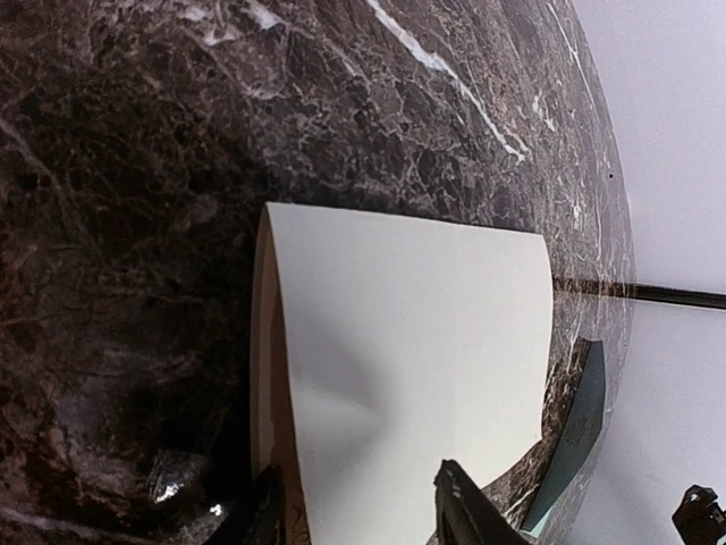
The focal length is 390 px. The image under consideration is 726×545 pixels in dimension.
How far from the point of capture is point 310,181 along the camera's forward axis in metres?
0.10

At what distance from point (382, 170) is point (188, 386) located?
0.08 meters

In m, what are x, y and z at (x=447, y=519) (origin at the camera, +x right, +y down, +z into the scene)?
(0.023, 0.059, 0.080)

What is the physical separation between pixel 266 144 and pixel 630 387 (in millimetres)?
1015

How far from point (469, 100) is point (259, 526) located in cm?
16.9

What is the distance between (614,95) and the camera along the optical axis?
417mm

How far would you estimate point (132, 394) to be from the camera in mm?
72

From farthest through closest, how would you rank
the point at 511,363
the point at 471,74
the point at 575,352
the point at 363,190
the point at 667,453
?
1. the point at 667,453
2. the point at 575,352
3. the point at 511,363
4. the point at 471,74
5. the point at 363,190

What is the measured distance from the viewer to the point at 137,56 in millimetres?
65

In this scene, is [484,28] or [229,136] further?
[484,28]

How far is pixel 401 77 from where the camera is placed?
12.3cm

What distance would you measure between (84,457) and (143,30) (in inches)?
3.67

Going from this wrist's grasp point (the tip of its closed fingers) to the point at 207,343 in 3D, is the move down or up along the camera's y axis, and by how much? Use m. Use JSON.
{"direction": "up", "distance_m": 0.038}

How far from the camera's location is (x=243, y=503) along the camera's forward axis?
0.07 meters

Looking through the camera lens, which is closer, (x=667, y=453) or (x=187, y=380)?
(x=187, y=380)

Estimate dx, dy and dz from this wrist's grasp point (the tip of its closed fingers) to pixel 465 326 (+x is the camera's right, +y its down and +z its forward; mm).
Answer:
(42, -33, 58)

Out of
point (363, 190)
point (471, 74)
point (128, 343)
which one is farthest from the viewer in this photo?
point (471, 74)

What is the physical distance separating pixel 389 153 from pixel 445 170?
3.2cm

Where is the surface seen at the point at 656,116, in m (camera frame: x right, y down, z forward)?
(0.432, -0.225, 0.407)

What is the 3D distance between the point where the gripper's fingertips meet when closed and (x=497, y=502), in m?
0.20

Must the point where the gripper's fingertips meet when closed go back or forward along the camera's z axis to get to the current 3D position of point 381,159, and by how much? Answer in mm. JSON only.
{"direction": "forward", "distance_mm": 27}

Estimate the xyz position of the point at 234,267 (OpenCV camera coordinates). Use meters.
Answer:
(-0.028, -0.002, 0.088)

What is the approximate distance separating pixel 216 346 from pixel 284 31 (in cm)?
8.3

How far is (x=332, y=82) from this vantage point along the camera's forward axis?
0.10m

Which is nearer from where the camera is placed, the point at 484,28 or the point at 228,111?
the point at 228,111

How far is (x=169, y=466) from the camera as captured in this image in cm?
7.8

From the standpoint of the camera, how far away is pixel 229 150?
84mm
